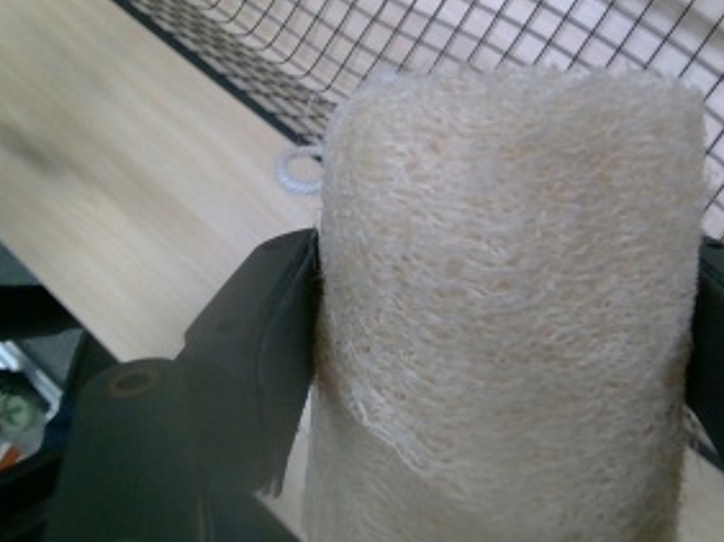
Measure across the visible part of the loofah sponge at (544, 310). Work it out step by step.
True size ≈ 5.3 cm
Opposite edges: (323, 297), (690, 319)
Apparent size = √((690 - 323)² + (319 - 297)²) = 368 px
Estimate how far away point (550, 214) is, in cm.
6.9
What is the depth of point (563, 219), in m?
0.069
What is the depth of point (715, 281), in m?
0.081
